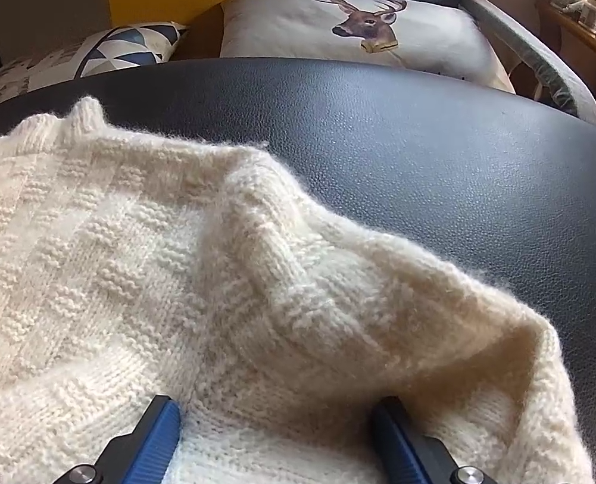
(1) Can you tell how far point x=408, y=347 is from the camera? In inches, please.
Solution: approximately 3.8 in
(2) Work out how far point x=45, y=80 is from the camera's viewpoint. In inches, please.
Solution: approximately 19.2 in
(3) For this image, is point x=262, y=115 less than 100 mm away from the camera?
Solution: no
